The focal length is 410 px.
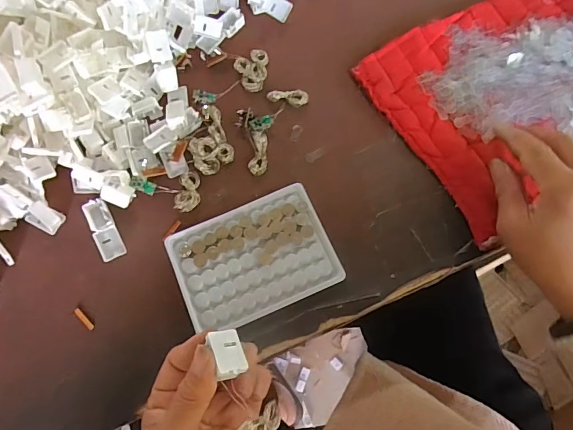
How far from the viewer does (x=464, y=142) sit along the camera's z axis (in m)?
0.378

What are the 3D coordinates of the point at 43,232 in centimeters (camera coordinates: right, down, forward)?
(-21.5, 1.5, 36.3)

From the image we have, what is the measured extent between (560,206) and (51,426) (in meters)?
0.410

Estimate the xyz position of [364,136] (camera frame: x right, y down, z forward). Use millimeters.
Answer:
(74, -74, 390)

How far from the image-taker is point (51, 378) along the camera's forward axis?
331 millimetres

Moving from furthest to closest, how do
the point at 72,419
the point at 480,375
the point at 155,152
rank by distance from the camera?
1. the point at 480,375
2. the point at 155,152
3. the point at 72,419

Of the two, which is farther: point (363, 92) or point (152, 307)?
point (363, 92)

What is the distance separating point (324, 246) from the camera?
35.3cm

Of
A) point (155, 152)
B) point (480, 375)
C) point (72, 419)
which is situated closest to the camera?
point (72, 419)

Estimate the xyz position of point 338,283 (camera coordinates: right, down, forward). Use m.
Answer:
(0.043, 0.057, 0.343)

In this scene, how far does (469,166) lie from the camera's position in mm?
366

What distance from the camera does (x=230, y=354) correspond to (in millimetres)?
243

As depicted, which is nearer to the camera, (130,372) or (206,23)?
(130,372)

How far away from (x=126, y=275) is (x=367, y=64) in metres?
0.299

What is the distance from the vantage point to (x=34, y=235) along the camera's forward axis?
0.361 metres

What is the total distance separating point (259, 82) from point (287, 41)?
2.38 inches

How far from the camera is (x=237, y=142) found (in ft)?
1.277

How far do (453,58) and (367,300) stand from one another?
251 mm

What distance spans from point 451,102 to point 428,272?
0.163m

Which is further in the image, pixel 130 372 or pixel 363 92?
pixel 363 92

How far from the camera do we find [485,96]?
1.279 ft

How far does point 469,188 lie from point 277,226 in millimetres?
170

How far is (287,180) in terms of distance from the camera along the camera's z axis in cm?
37.9
